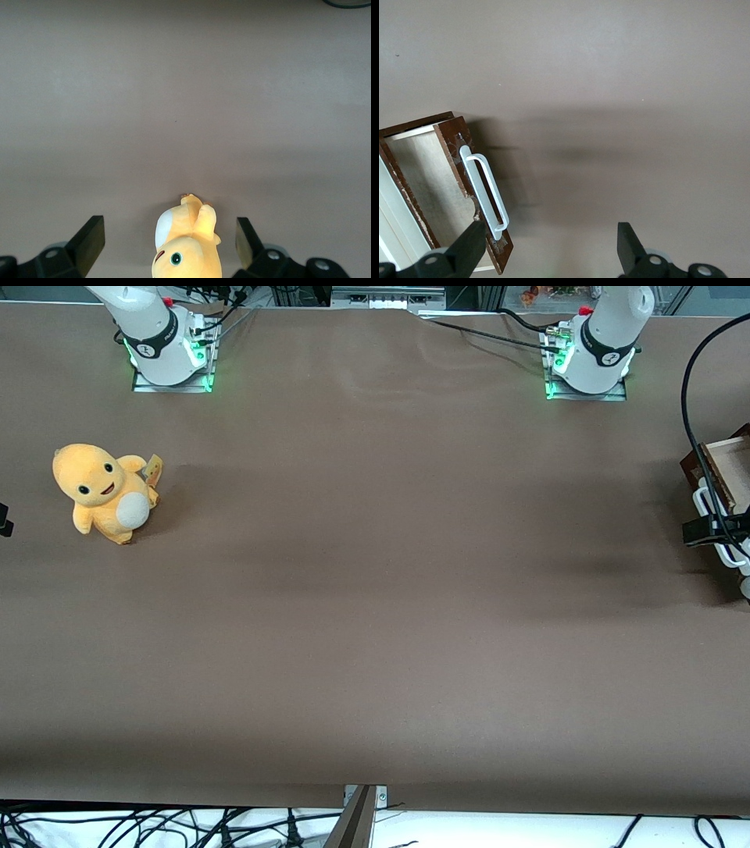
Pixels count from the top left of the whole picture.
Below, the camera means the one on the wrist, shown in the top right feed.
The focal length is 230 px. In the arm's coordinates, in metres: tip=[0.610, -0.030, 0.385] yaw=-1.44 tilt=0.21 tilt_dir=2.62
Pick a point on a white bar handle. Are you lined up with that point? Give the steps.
White bar handle: pixel (485, 190)
Spot straight below the gripper: (581, 110)
Gap right in the image ≈ -0.188 m
Gap up in the image ≈ -0.143 m
Image right, in the arm's axes = (cos(yaw), sin(yaw)) = (cos(-1.44), sin(-1.44)) = (0.130, -0.991)
Image up, in the arm's axes = (-sin(yaw), cos(yaw)) = (0.991, 0.130)
Move = gap right × image right + gap up × image up = -0.188 × (0.130, -0.991) + (-0.143) × (0.991, 0.130) = (-0.166, 0.168) m
New position = tip + move = (0.610, -0.030) + (-0.166, 0.168) = (0.444, 0.138) m
Length of the move = √((-0.166)² + 0.168²) = 0.236 m
Lined up (within 0.02 m)? 0.236 ≥ 0.02, so no
